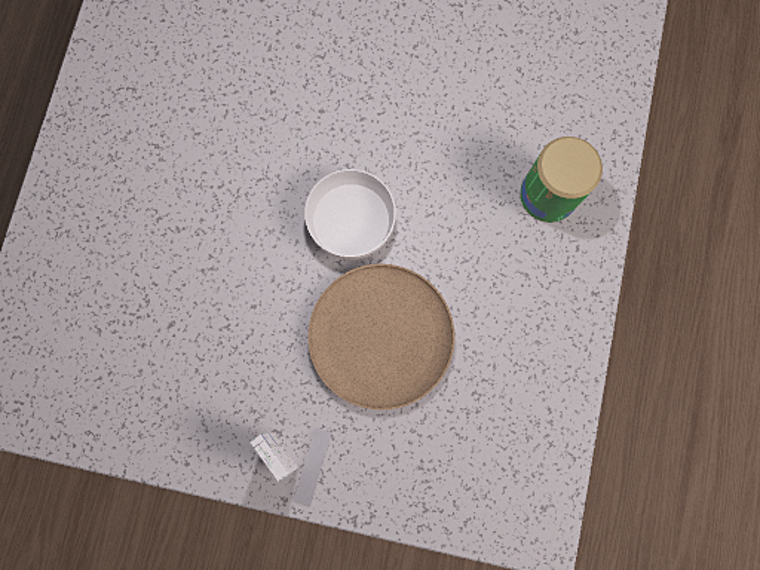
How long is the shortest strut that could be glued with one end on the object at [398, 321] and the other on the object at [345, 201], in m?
0.010 meters

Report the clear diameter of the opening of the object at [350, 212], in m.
0.107 meters

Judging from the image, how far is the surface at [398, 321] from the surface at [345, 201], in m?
0.166 meters

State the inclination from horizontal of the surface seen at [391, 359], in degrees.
0°

